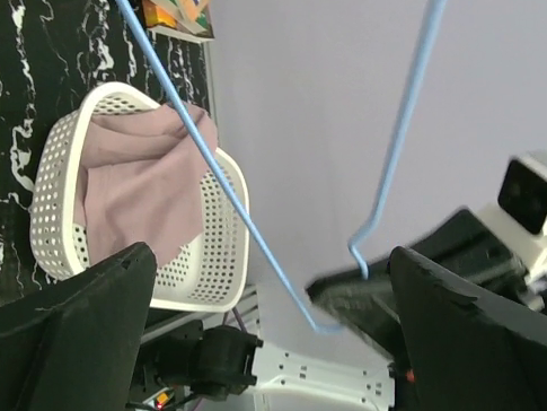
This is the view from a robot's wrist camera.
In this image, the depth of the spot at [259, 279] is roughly 36.2 inches.
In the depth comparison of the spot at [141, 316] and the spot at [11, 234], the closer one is the spot at [141, 316].
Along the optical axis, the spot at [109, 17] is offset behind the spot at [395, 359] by 13.1 inches.
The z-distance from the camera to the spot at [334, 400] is 21.9 inches.
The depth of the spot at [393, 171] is 31.2 inches.
